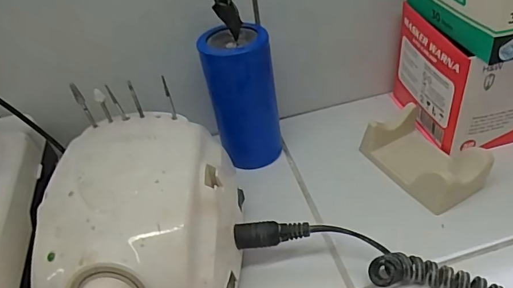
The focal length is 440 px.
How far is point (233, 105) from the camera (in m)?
0.308
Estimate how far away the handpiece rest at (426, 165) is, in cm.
32.3
